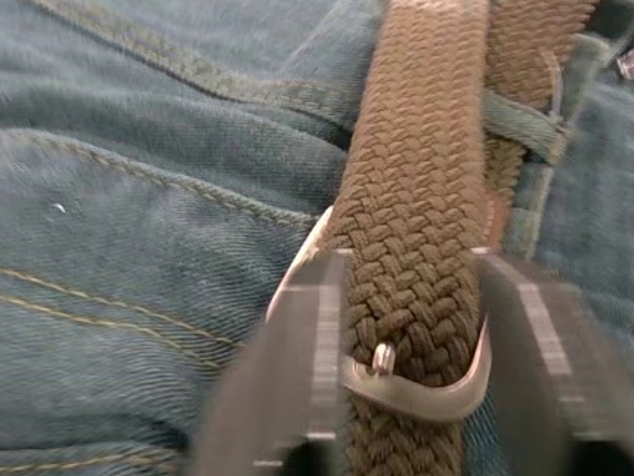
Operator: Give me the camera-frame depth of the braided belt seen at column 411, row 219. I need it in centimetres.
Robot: 12 centimetres
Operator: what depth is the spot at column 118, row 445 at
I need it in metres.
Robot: 0.10 metres
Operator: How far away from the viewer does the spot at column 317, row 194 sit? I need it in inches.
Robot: 6 inches
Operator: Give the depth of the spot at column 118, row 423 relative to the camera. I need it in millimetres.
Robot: 106 millimetres
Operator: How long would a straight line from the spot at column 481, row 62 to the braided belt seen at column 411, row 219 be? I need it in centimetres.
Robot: 8 centimetres
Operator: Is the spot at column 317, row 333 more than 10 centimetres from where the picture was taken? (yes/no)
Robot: no
